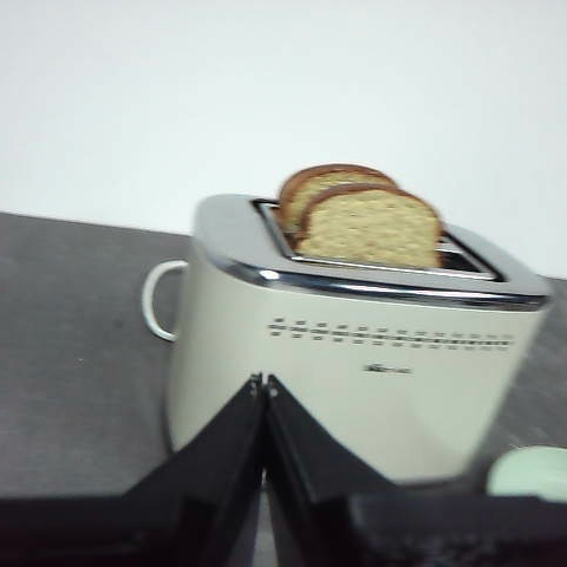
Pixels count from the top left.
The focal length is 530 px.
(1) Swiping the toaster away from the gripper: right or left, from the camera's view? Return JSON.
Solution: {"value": "right"}
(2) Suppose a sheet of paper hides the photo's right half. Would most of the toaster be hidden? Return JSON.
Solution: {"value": "yes"}
